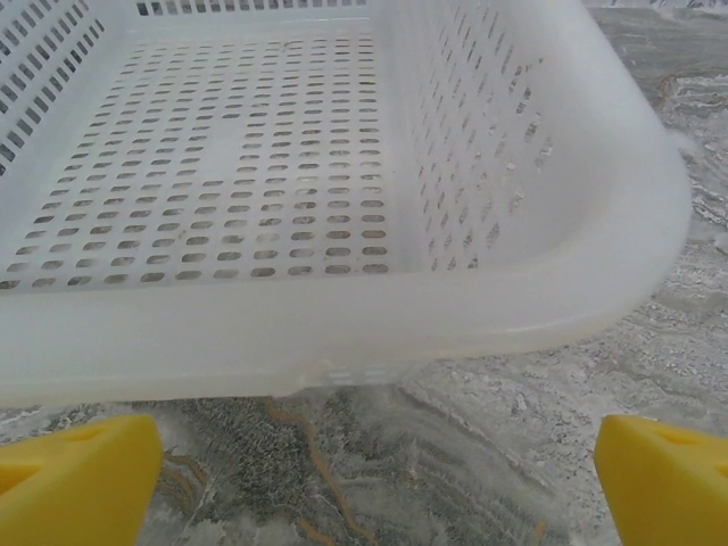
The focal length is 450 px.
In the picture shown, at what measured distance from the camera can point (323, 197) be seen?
21.6cm

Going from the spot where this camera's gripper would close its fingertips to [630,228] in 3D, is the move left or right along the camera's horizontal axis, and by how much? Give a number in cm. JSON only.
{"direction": "right", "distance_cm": 4.1}

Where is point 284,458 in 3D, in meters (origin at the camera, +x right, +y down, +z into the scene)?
(-0.028, 0.062, 0.149)

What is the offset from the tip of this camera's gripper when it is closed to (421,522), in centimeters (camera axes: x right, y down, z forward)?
(1.5, 4.2, 4.3)

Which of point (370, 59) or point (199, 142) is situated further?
point (370, 59)

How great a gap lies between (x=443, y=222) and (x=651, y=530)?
0.374 ft

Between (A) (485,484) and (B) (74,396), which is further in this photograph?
(A) (485,484)

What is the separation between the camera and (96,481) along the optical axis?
0.075 metres

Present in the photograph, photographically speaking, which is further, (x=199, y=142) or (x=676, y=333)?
(x=199, y=142)

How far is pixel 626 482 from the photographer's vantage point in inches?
3.29

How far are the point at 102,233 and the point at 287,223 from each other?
87 millimetres

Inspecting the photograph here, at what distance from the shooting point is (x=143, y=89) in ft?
0.922

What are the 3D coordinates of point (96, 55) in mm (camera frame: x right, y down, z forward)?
(-177, -141, 286)

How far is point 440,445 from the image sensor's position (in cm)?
15.0

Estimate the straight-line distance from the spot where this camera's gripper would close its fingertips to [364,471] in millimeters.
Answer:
61

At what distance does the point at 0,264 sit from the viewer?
7.78 inches

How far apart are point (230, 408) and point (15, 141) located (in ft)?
0.610

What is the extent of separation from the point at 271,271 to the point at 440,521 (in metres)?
0.114

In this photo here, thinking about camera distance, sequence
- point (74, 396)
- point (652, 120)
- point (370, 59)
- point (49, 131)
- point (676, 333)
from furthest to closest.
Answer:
point (370, 59)
point (49, 131)
point (676, 333)
point (652, 120)
point (74, 396)

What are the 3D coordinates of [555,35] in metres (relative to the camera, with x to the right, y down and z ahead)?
(0.046, -0.059, 0.109)

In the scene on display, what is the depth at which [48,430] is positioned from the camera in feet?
0.514

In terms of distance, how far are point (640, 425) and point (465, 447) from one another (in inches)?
2.97

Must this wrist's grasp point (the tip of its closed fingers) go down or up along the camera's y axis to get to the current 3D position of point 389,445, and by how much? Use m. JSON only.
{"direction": "down", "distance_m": 0.023}

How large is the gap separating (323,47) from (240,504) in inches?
11.08

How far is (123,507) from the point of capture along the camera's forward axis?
83 mm

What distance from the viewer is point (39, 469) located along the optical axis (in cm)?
6.9

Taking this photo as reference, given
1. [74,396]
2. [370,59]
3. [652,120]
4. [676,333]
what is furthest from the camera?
[370,59]
